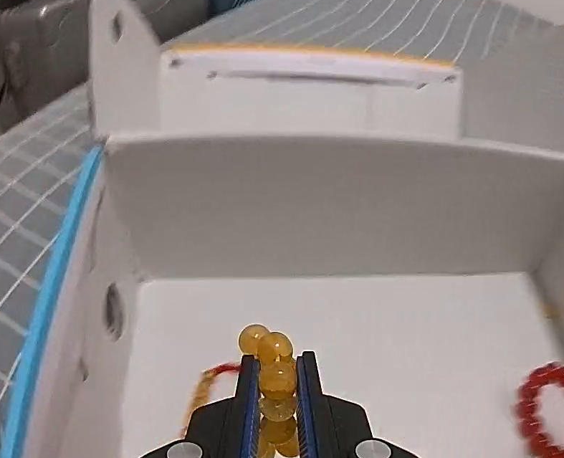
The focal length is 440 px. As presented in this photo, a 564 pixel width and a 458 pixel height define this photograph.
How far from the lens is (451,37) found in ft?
2.777

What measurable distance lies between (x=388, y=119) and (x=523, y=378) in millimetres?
309

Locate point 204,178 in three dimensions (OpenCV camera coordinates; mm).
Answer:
(-45, -30, 254)

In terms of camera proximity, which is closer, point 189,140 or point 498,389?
point 189,140

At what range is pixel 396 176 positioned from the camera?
263mm

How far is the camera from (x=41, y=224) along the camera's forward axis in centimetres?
34.5

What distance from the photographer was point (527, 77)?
0.347 meters

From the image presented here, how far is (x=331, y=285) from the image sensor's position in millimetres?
317

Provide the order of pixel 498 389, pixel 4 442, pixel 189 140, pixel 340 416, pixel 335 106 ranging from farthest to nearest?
1. pixel 335 106
2. pixel 498 389
3. pixel 189 140
4. pixel 4 442
5. pixel 340 416

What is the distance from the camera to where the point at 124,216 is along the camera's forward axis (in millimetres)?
266

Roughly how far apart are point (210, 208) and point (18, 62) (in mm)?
594

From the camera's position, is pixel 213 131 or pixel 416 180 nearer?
pixel 213 131

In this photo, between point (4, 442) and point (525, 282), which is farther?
point (525, 282)

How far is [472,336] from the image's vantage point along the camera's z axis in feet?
0.952

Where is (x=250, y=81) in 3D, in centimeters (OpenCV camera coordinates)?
(-3.3, -15.8, 45.2)

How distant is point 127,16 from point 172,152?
143mm

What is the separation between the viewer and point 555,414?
24.2cm

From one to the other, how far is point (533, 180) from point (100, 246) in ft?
0.913

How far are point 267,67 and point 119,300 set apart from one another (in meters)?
0.304

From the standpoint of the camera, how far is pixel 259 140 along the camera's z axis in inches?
9.47

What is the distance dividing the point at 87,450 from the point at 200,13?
36.06 inches

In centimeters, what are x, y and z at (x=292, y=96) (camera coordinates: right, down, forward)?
(1.2, -14.2, 45.8)

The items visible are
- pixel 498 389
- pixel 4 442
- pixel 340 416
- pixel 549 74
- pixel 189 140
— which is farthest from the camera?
pixel 549 74
